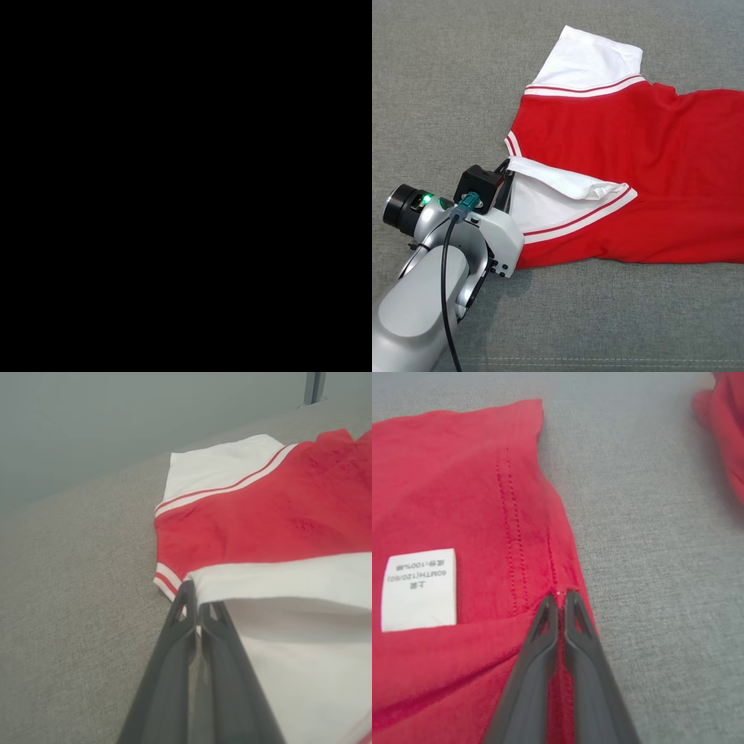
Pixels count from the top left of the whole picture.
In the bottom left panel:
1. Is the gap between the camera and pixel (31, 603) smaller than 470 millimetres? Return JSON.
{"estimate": true}
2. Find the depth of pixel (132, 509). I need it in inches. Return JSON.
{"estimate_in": 9.9}
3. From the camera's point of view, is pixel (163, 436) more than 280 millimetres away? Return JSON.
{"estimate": true}
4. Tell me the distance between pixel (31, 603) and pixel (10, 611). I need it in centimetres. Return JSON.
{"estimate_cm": 1.6}
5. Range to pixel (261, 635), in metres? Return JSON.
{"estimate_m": 0.131}
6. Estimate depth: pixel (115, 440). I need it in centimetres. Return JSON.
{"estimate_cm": 57.0}
